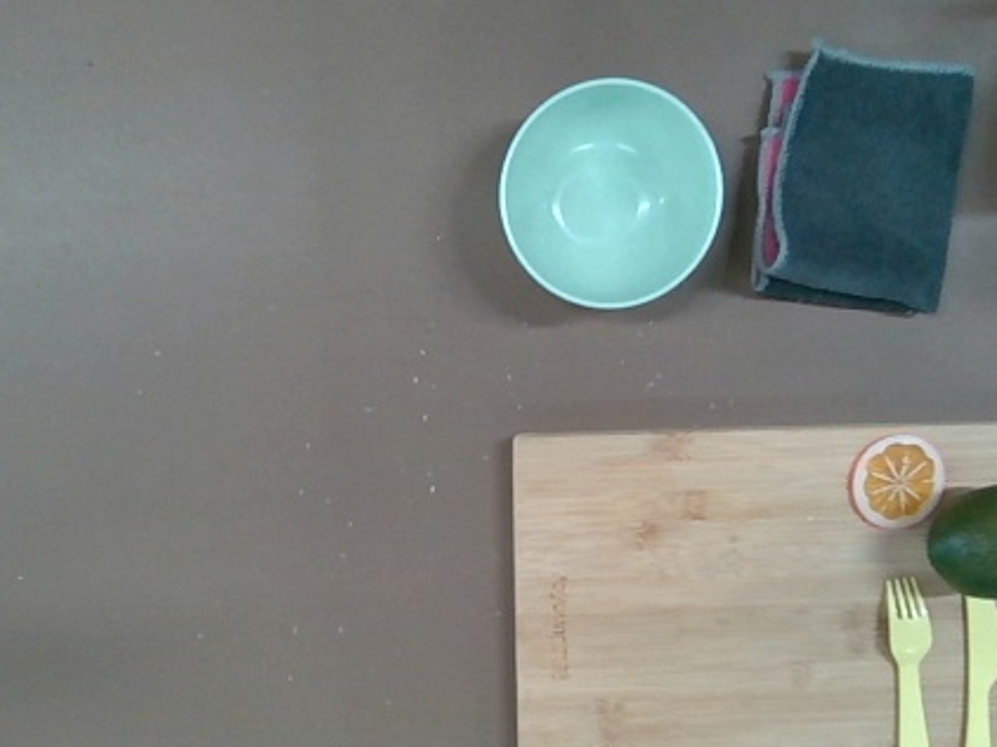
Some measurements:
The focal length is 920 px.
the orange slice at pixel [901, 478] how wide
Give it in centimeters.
approx. 5.7 centimeters
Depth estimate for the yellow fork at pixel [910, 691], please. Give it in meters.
approx. 0.571 meters
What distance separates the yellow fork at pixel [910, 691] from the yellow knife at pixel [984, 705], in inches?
approx. 1.9 inches
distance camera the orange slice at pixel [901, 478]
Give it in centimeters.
approx. 54.8 centimeters
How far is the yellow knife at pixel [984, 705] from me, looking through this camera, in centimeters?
approx. 57.3 centimeters
